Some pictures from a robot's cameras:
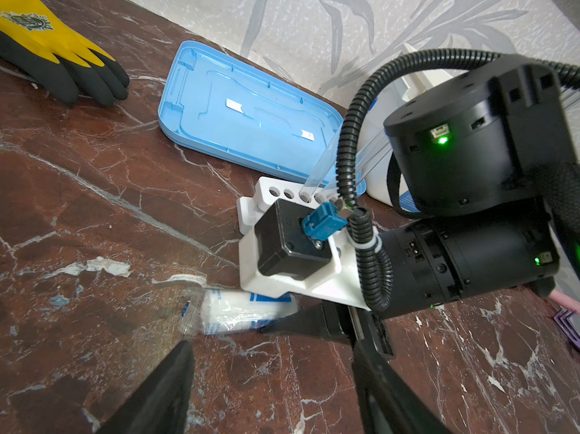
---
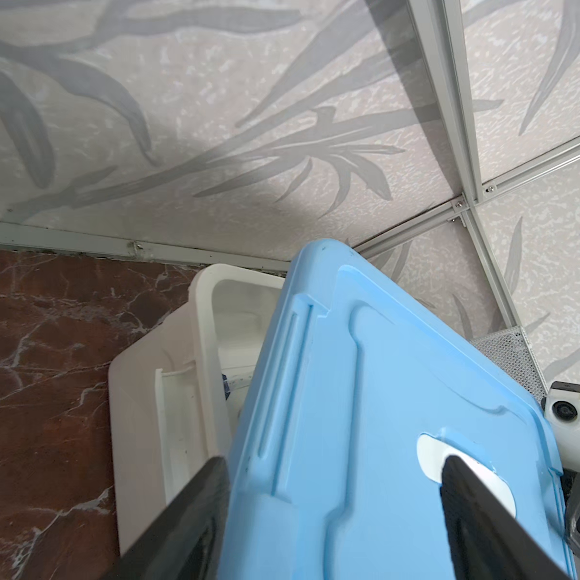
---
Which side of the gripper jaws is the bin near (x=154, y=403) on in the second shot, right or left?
Left.
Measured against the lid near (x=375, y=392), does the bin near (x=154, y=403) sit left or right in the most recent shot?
Left.
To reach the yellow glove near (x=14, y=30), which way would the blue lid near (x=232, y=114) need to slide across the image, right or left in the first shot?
Left.
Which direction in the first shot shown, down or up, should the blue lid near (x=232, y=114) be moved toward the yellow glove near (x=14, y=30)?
Up.
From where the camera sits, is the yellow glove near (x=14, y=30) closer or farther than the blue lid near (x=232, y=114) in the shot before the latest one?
Closer.
